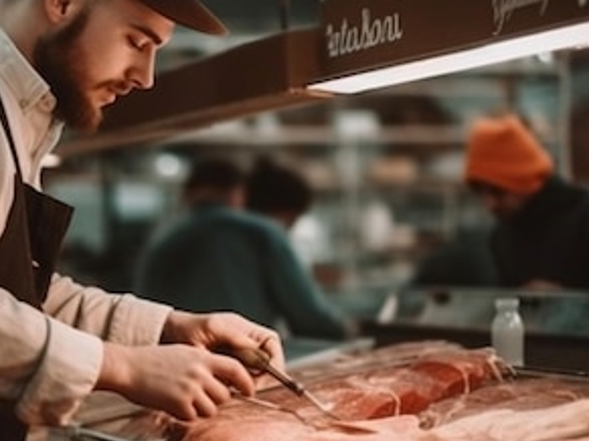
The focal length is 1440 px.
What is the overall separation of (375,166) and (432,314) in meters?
6.46

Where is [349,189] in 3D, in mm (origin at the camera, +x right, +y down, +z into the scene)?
(417, -241, 11139)

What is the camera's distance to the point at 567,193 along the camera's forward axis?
19.5ft

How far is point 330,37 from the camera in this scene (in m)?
2.81

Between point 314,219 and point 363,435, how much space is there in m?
8.63

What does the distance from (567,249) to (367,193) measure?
17.8 ft

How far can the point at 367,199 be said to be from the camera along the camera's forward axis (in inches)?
443

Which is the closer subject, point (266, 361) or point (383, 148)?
point (266, 361)

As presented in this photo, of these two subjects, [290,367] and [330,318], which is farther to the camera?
[330,318]

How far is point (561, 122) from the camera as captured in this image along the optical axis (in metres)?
9.35

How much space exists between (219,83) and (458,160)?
8038 millimetres

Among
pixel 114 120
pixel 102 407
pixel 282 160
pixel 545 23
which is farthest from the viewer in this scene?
pixel 282 160

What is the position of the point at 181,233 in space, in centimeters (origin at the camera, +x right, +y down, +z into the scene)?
(-49, 6, 622)

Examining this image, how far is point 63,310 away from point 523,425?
0.97 metres

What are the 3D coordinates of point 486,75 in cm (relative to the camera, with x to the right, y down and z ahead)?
(144, -109, 1104)

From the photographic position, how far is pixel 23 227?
2.52 meters

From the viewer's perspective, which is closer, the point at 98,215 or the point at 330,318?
the point at 330,318

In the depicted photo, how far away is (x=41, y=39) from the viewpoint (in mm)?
2569

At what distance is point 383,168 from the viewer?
36.2 ft

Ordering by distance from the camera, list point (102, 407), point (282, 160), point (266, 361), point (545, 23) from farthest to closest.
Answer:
1. point (282, 160)
2. point (102, 407)
3. point (266, 361)
4. point (545, 23)

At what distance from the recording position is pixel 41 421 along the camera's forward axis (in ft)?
7.53

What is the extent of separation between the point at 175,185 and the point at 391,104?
6.05 ft

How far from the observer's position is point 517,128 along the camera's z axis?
608 centimetres
